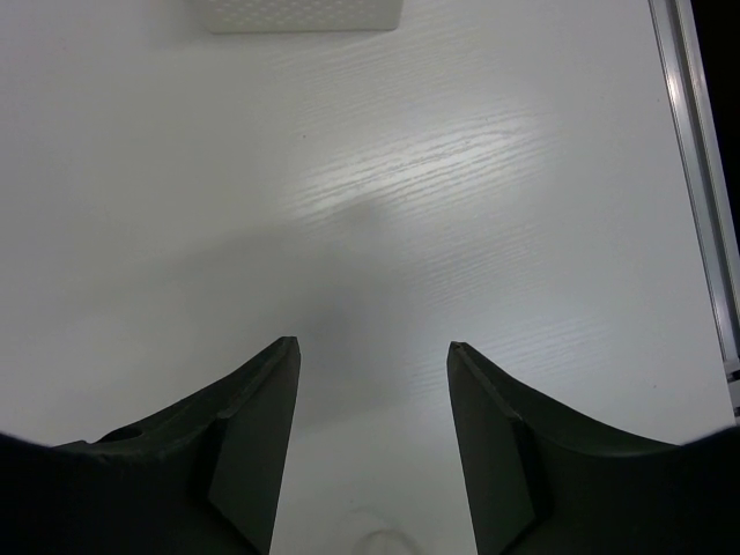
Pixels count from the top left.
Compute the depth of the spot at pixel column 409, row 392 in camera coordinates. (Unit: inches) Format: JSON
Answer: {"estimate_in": 12.6}
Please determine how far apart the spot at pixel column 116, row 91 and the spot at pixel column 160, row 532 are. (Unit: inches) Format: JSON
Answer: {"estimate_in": 11.8}
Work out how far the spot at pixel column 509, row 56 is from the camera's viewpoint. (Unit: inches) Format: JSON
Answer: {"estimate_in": 11.2}
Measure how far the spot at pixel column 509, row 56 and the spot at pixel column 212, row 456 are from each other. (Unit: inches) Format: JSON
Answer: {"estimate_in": 11.6}
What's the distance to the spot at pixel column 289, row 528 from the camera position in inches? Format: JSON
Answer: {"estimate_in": 13.2}
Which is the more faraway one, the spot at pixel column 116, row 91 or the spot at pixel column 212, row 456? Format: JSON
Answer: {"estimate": "spot at pixel column 116, row 91"}
